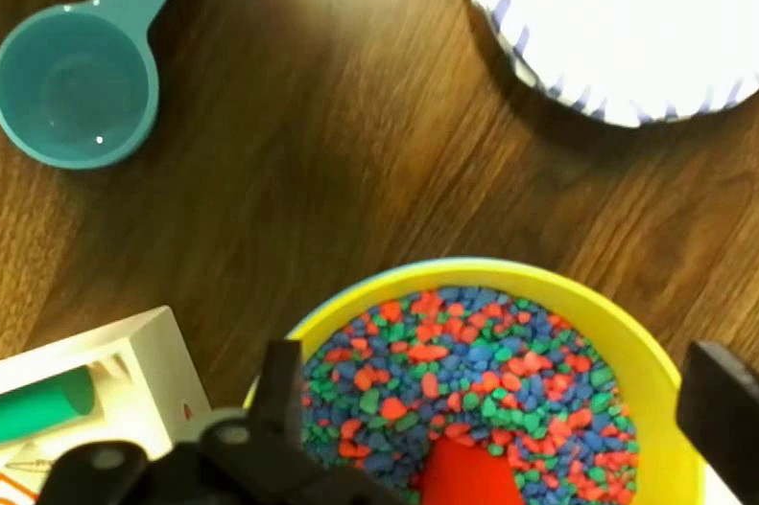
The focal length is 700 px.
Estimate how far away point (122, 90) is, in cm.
29.3
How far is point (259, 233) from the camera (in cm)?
31.6
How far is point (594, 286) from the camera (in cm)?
32.1
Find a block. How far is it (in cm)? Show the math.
Location: (471, 486)
Opposite edges: (420, 485), (514, 485)
Span in pixels = 514 − 420 = 94 px
True span ≈ 3.6 cm
Distance = focal length × true span ÷ span in pixels = 700 × 3.6 ÷ 94 = 26.8 cm
